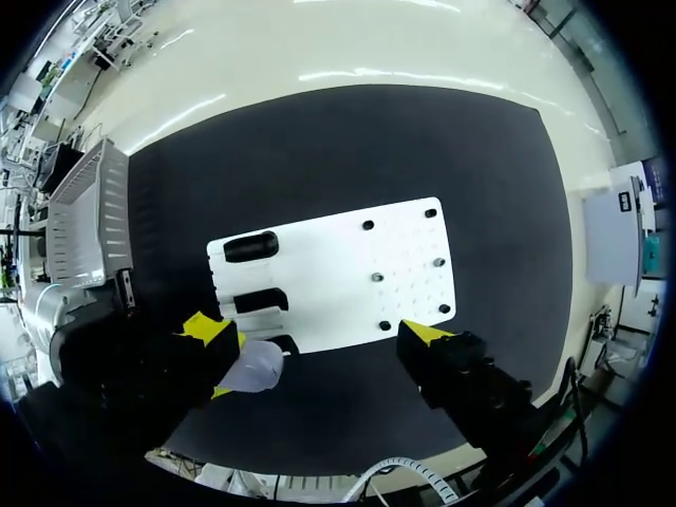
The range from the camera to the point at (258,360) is 113 millimetres.
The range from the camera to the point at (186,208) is 262 millimetres.
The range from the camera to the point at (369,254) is 251 millimetres.
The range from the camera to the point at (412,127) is 257 millimetres.
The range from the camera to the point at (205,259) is 260 millimetres.
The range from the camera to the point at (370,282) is 250 millimetres.
